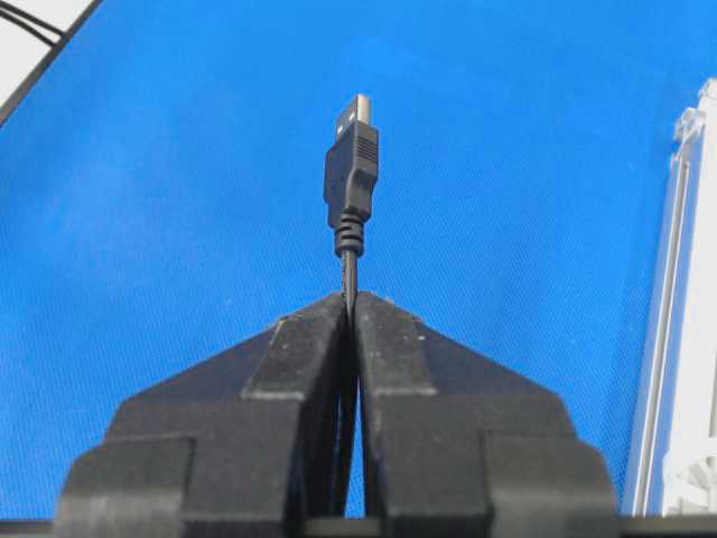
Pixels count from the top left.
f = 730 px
| camera distance the point at (238, 129) minus the point at (404, 363) | 18.1 cm |
| far object the point at (289, 28) vs the point at (436, 259) | the point at (289, 28) |
| distance camera to the point at (605, 135) | 30.5 cm |
| depth at the point at (687, 220) | 26.3 cm |
| depth reading for the point at (173, 462) | 7.9 cm |
